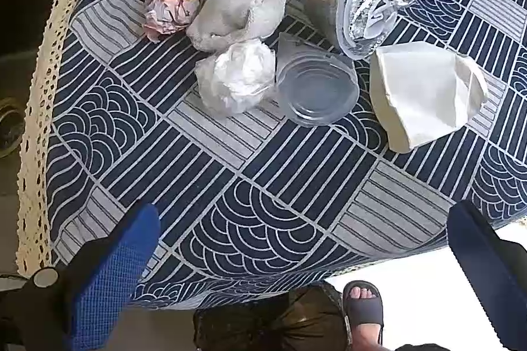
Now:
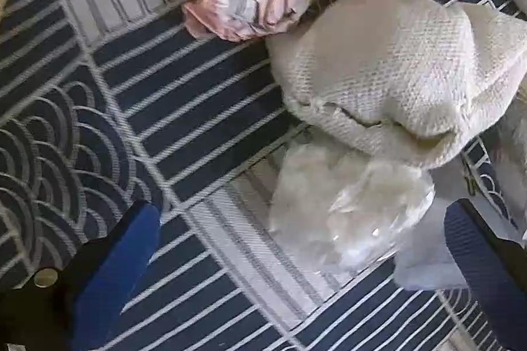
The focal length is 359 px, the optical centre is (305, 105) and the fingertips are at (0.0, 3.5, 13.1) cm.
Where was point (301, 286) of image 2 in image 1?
[237, 141]
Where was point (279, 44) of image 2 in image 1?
[187, 27]
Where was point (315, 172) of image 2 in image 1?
[209, 63]
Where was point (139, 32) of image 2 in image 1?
[129, 52]
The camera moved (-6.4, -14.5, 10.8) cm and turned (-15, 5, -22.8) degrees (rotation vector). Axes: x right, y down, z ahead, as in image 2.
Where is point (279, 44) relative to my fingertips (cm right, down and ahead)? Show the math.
Match in image 1: (187, 27)
Lens distortion: small
Corrected for the turn = (187, 27) rotated by (15, -5, 22.8) degrees = (202, -137)
Parallax in y = -137 - 44 = -181 px
Pixels from centre = -137 - 105 = -242 px
Depth = (focal length * move down - pixels from centre * move ahead) / parallax = (359 * (-14.5) - (-242) * 10.8) / (-181) = (-5205.5 - (-2613.6)) / (-181) = -2591.9 / (-181) = 14.3 cm
Right of the camera = (x - centre x) * depth / focal length = (279 - 305) * 14.3 / 359 = -1.0 cm
Down from the camera = (y - centre y) * depth / focal length = (44 - 105) * 14.3 / 359 = -2.4 cm
From the fingertips = (right, down, depth) - fingertips = (-1.0, -2.4, 14.3) - (0.0, 3.5, 13.1) = (-1.0, -5.9, 1.2) cm
Would the fingertips close on that exact spot? no
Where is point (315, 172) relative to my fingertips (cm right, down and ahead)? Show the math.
Match in image 1: (209, 63)
Lens distortion: small
Corrected for the turn = (209, 63) rotated by (15, -5, 22.8) degrees = (212, -83)
Parallax in y = -83 - 172 = -255 px
Pixels from centre = -83 - 105 = -188 px
Depth = (focal length * move down - pixels from centre * move ahead) / parallax = (359 * (-14.5) - (-188) * 10.8) / (-255) = (-5205.5 - (-2030.4)) / (-255) = -3175.1 / (-255) = 12.5 cm
Right of the camera = (x - centre x) * depth / focal length = (315 - 305) * 12.5 / 359 = 0.3 cm
Down from the camera = (y - centre y) * depth / focal length = (172 - 105) * 12.5 / 359 = 2.3 cm
From the fingertips = (right, down, depth) - fingertips = (0.3, 2.3, 12.5) - (0.0, 3.5, 13.1) = (0.3, -1.2, -0.6) cm
Would the fingertips close on that exact spot? maybe
